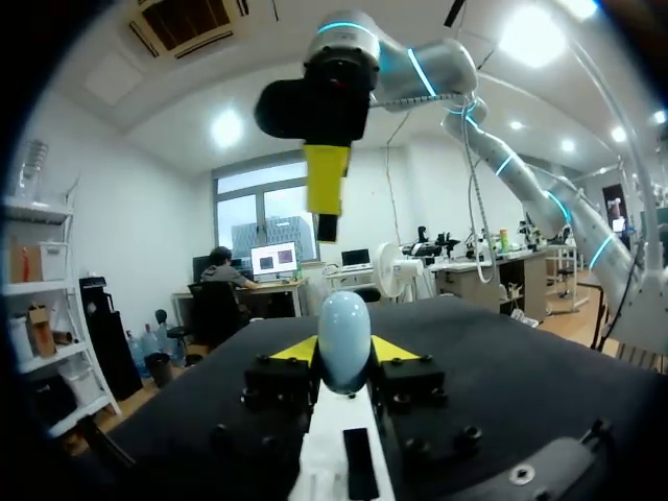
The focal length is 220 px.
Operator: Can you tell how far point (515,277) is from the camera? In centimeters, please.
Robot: The camera is 142.7 centimeters from point (515,277).
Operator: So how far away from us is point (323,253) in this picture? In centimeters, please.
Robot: 286.2 centimeters from the camera.
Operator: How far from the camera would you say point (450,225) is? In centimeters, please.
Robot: About 267.8 centimeters.
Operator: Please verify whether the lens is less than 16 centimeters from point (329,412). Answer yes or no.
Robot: No
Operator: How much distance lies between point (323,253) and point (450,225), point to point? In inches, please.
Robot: About 68.6 inches apart.
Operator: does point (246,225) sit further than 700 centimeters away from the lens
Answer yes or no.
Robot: No
